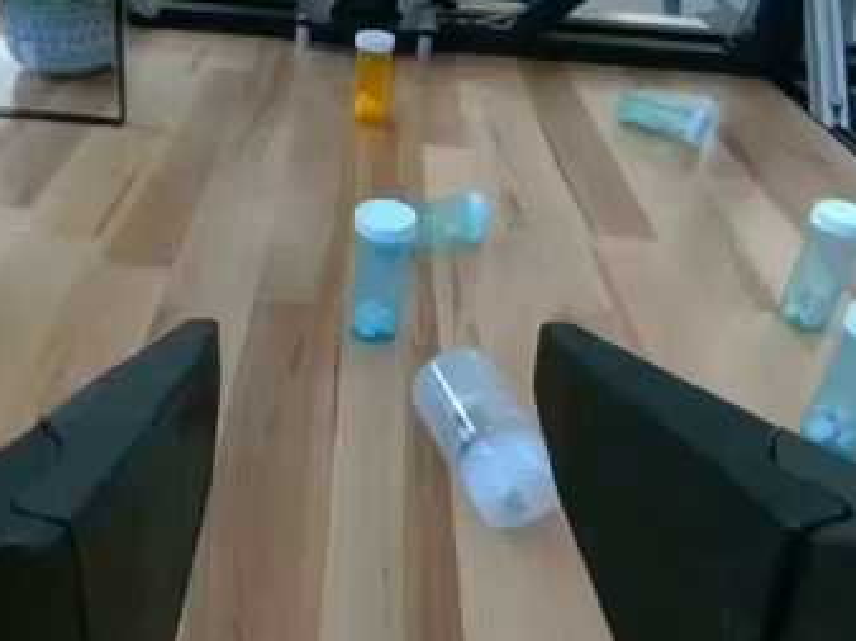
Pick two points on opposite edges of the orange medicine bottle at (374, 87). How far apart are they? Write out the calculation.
Real size: about 6.4 cm
Edges: (374, 31), (374, 122)
Size in the image = 122 - 31 = 91 px
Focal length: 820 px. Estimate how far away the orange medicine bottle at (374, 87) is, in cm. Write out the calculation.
Depth = focal length * real size / size in the image = 820 * 6.4 / 91 = 57.7 cm
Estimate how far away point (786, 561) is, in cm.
6.1
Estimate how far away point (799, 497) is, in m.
0.063
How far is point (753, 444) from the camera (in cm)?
7.2
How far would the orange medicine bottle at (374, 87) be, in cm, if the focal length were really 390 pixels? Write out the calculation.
Depth = focal length * real size / size in the image = 390 * 6.4 / 91 = 27.4 cm
